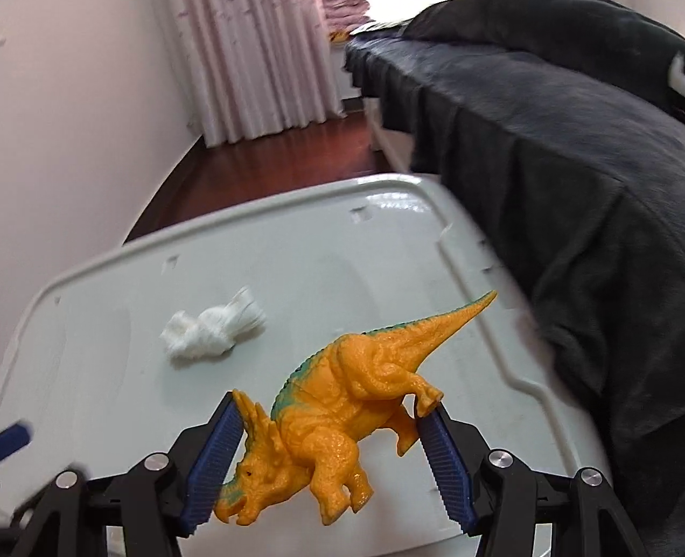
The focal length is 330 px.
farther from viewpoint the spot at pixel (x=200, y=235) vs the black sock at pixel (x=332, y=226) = Not in frame.
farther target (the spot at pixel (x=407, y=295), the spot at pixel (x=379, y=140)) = The spot at pixel (x=379, y=140).
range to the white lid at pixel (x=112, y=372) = 25.4 cm.
